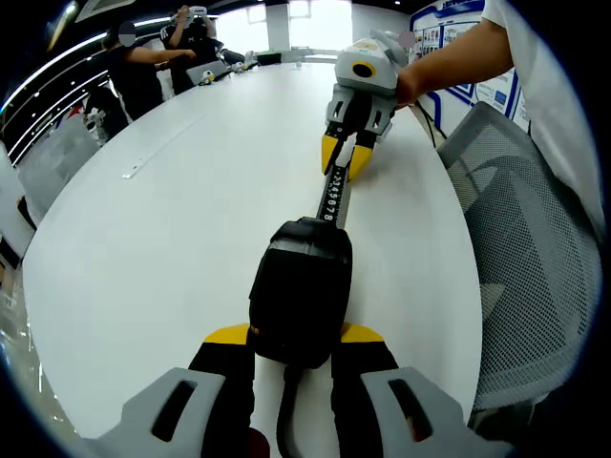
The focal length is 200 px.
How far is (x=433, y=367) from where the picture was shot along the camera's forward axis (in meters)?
0.113

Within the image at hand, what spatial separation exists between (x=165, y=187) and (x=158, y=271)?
0.151 m

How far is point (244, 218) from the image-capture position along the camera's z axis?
8.34 inches

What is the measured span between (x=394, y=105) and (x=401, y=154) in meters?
0.110

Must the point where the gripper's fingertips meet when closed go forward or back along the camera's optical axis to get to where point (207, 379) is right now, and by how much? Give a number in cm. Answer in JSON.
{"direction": "back", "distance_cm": 6.2}

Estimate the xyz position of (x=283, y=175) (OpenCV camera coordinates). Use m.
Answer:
(-0.024, -0.075, 0.256)

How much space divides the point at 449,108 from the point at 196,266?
3.019 meters

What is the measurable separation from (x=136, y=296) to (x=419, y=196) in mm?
357

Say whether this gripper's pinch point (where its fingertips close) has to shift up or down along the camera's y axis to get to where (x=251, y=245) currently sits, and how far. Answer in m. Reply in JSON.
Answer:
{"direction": "up", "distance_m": 0.046}

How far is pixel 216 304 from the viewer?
155mm

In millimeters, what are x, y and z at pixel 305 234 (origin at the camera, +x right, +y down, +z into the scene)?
(2, 1, 91)

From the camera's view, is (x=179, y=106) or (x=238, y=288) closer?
(x=238, y=288)

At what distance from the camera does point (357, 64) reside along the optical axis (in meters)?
0.160

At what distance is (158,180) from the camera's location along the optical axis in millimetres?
270

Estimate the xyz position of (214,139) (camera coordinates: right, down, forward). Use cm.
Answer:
(-17.0, -18.2, 34.0)

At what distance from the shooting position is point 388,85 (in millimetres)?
172

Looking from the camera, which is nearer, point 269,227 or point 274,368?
point 274,368

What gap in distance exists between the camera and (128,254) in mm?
184

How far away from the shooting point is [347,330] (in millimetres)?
95

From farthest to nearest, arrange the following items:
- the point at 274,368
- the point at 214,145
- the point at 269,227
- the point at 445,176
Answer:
the point at 214,145
the point at 445,176
the point at 269,227
the point at 274,368

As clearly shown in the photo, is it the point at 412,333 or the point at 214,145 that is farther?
the point at 214,145

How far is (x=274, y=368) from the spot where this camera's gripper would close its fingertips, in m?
0.049

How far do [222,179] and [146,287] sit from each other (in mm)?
170

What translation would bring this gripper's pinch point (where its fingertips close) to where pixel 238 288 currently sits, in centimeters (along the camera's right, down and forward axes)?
(-5.8, -1.0, 4.9)

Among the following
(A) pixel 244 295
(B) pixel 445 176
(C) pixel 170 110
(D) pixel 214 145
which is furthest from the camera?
(C) pixel 170 110

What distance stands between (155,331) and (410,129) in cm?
56.2

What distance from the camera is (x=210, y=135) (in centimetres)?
35.4
